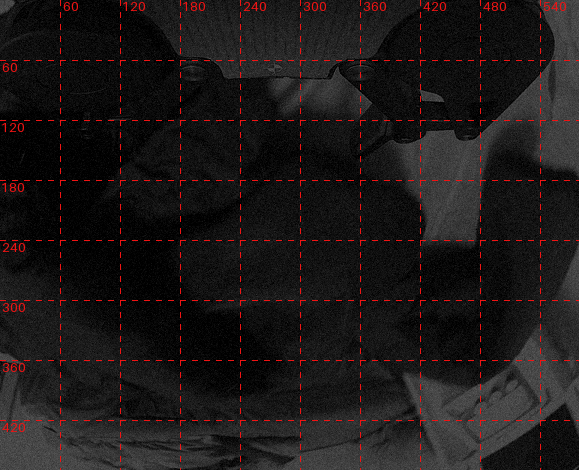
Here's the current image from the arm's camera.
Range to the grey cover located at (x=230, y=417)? 72.7 centimetres
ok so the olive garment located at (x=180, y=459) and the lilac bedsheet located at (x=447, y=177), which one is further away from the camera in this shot The olive garment
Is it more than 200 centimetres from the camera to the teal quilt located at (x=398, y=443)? No
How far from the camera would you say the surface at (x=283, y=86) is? 15.6 centimetres
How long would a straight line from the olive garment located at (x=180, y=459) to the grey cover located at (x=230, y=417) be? 22.3 centimetres
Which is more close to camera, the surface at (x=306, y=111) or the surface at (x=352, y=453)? The surface at (x=306, y=111)
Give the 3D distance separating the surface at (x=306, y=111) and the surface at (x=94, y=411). 86.5 centimetres
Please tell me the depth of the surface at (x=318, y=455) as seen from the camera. 126.8 centimetres
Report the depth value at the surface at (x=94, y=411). 53.7 centimetres
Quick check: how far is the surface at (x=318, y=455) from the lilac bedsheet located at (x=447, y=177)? 165.8 centimetres
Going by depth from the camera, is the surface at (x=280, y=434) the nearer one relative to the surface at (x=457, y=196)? No
